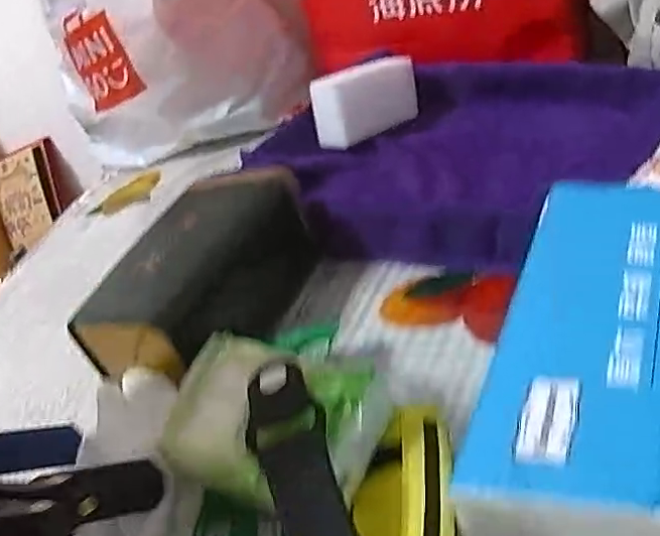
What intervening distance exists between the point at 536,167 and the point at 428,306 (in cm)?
13.3

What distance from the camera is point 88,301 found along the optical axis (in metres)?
0.302

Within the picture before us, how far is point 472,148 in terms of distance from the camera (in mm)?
415

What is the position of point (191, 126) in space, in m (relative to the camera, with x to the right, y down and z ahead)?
(-0.132, -0.133, 0.558)

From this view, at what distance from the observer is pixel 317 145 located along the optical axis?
1.532 feet

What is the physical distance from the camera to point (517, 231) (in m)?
0.283

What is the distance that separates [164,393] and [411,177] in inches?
8.53

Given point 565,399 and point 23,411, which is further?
point 23,411

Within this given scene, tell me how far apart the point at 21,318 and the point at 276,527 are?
0.368 metres

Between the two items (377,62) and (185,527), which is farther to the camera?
(377,62)

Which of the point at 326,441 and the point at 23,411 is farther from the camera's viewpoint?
the point at 23,411

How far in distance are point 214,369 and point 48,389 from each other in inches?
7.94

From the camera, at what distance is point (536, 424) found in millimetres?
155

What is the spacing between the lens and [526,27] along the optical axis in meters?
0.453

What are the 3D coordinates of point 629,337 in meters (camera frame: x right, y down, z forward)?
(0.087, 0.018, 0.166)

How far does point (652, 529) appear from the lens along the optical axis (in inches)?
5.01

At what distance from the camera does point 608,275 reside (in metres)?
0.191
